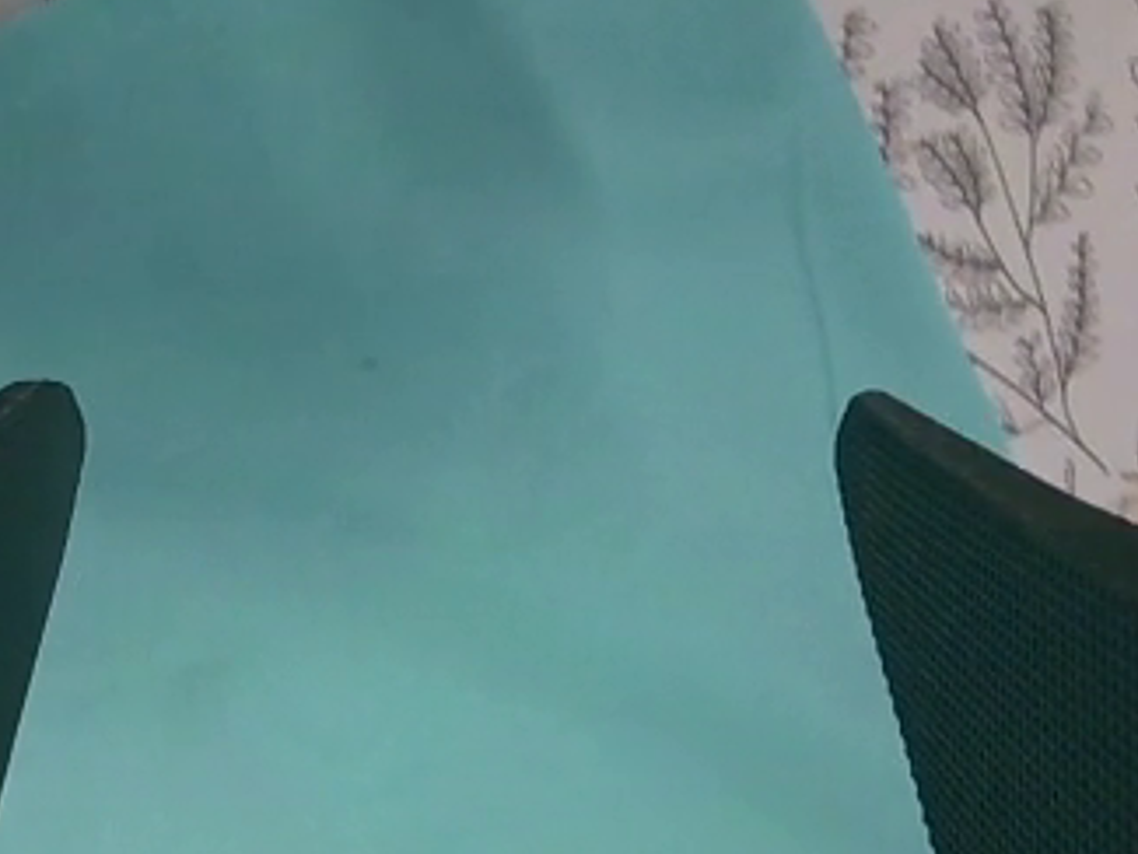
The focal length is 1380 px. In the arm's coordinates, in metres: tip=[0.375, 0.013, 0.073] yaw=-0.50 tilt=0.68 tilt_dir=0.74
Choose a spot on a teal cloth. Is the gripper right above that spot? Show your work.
Teal cloth: at (442, 225)
Where the gripper would land: (351, 288)
Gap right in the picture ≈ 0.013 m
Gap up in the picture ≈ 0.009 m
Picture right, in the arm's axes = (cos(yaw), sin(yaw)) = (cos(-0.50), sin(-0.50)) = (0.878, -0.479)
Picture up, in the arm's axes = (-sin(yaw), cos(yaw)) = (0.479, 0.878)
Move = gap right × picture right + gap up × picture up = 0.013 × (0.878, -0.479) + 0.009 × (0.479, 0.878) = (0.016, 0.002) m
Goal = tip + move = (0.375, 0.013) + (0.016, 0.002) = (0.391, 0.015) m
Distance to move = √(0.016² + 0.002²) = 0.016 m
Lined up (within 0.02 m)? 0.016 < 0.02, so yes
